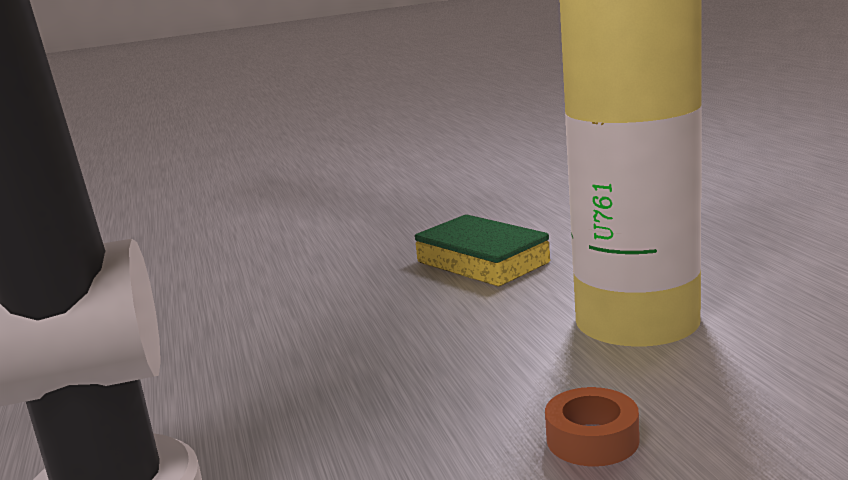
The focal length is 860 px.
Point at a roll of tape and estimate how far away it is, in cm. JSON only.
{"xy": [592, 439], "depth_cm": 46.0}
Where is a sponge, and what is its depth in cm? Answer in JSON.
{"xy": [483, 249], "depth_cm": 71.7}
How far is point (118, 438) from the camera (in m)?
0.41
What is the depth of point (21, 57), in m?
0.33
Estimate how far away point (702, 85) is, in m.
1.40
